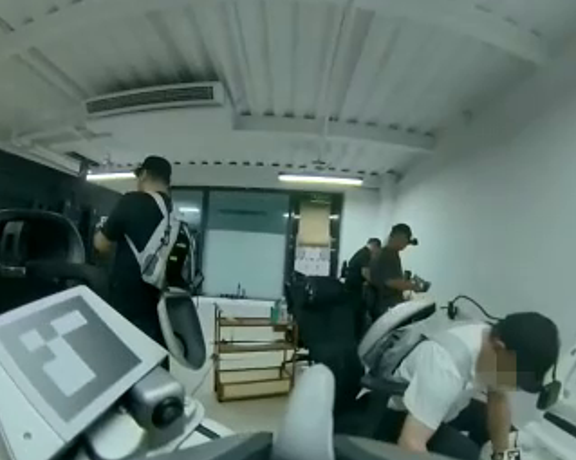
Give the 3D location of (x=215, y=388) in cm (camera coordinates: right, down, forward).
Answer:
(-64.7, 134.5, 204.7)

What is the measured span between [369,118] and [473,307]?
234.1 cm

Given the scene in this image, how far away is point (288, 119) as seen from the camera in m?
3.253

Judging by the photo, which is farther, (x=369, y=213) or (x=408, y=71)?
(x=369, y=213)

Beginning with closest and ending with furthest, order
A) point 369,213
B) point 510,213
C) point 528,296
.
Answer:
point 528,296 < point 510,213 < point 369,213

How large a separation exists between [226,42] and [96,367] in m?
2.632

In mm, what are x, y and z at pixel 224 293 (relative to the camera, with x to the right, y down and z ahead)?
(-1166, 1127, 4815)

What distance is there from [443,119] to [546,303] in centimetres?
231.2

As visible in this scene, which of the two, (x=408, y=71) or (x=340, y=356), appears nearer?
(x=340, y=356)

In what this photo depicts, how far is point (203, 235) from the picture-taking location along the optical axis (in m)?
4.913

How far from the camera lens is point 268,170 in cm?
490.6

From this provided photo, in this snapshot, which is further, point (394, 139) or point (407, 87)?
point (394, 139)

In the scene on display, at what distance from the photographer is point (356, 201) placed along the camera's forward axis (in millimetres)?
4817

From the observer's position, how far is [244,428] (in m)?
1.533

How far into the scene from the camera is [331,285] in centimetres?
139.3

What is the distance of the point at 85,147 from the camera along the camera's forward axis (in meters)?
3.376

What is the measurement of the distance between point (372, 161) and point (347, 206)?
3.051 feet

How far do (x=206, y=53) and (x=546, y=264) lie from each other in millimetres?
3053

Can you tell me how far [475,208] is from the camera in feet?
7.342

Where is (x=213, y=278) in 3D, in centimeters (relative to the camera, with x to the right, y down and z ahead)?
(-136.1, 86.0, 484.2)

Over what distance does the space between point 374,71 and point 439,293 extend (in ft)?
7.493

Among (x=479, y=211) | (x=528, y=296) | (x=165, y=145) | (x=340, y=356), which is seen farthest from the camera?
(x=165, y=145)

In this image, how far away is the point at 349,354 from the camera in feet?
3.900
